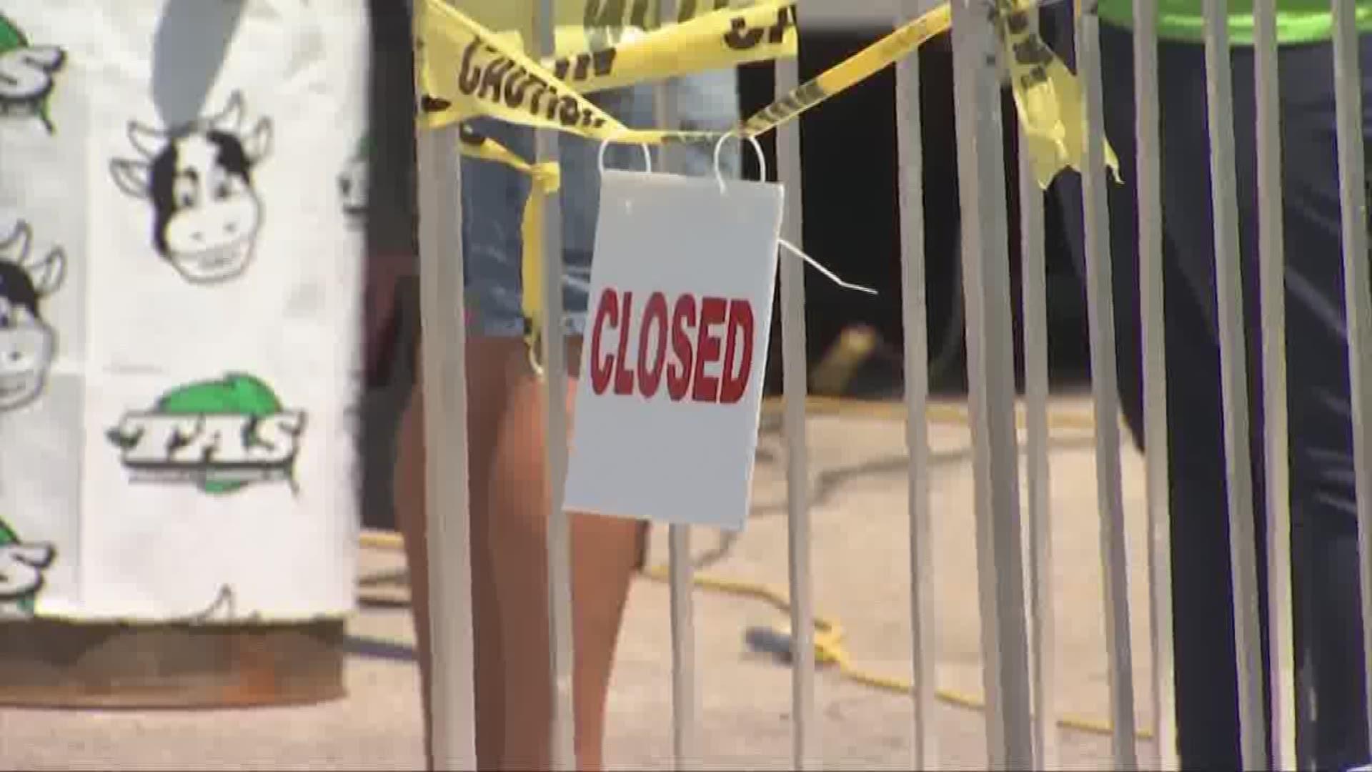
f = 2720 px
Work out how far the vertical metal bar at (x=797, y=436) is from the denim shorts at (x=575, y=196).
(1) 1.0 meters (2) 0.6 meters
(2)
Distance from the spot at (x=174, y=303) to the white closed sign at (x=675, y=349)?
(1) 2.8 meters (2) 1.4 meters
(2)
i need the depth for the denim shorts
(1) 1.9 meters (2) 1.1 meters (3) 3.2 meters
(3)
How far away does the white closed sign sit from the point where this was shot?
(1) 3.5 meters (2) 1.8 meters (3) 2.5 meters
(3)
what is distance between the spot at (x=615, y=336) and the spot at (x=502, y=28)
(1) 0.7 meters (2) 0.2 meters (3) 0.3 meters
(3)
Can you tell how far the vertical metal bar at (x=797, y=436) is from the camera?
(1) 2.7 meters (2) 1.5 meters (3) 0.9 meters
(1)
Tell me if the spot at (x=308, y=418) is farther away than the spot at (x=615, y=336).
(1) Yes (2) No
(1)
